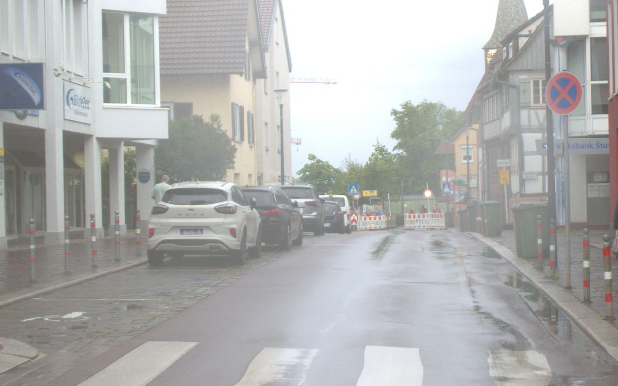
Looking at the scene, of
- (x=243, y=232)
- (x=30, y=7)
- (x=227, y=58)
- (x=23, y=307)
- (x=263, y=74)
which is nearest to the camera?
(x=23, y=307)

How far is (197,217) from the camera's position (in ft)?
80.9

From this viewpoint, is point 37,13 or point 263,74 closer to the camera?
point 37,13

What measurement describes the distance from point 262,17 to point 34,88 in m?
32.9

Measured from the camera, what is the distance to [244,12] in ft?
190

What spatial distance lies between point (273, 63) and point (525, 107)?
12453mm

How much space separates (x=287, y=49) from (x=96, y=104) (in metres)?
34.9

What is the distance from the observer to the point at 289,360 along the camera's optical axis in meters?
12.0

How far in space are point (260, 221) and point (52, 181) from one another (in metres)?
16.8

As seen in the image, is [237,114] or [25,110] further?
[237,114]

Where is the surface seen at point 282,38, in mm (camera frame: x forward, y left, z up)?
(70771, 1347, 7855)

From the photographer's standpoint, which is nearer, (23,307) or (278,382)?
(278,382)

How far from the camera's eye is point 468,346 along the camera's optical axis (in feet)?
41.8

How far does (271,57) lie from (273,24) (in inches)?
72.8

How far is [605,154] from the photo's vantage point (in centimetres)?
4509

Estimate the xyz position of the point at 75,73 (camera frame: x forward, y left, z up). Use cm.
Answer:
(3486, 587, 301)

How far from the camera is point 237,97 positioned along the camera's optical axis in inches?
2209

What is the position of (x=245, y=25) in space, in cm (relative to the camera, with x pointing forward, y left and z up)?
(5707, 260, 686)

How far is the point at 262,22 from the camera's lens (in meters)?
62.2

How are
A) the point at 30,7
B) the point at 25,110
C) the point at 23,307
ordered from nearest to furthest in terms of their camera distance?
the point at 23,307 < the point at 25,110 < the point at 30,7

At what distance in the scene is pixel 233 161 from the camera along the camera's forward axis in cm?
4770

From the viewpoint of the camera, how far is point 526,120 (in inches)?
2288

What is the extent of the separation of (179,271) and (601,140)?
22.1 meters
